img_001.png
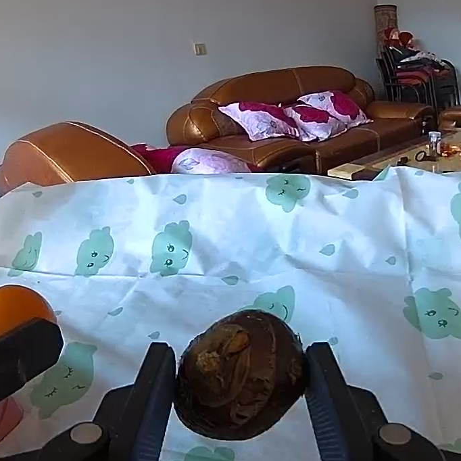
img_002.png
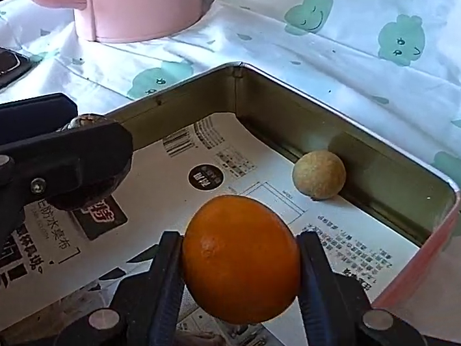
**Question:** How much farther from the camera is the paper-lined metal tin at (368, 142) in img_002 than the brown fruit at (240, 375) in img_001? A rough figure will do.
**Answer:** 7 centimetres.

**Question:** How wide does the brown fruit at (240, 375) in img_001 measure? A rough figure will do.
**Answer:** 4 centimetres.

